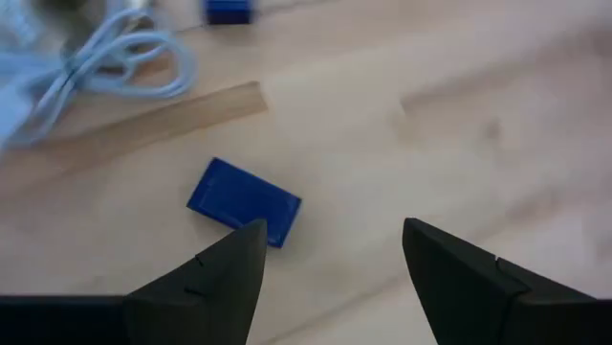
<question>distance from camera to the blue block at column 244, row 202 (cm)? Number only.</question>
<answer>18.2</answer>
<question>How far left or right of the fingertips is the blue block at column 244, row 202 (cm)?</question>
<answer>4.8 to the left</answer>
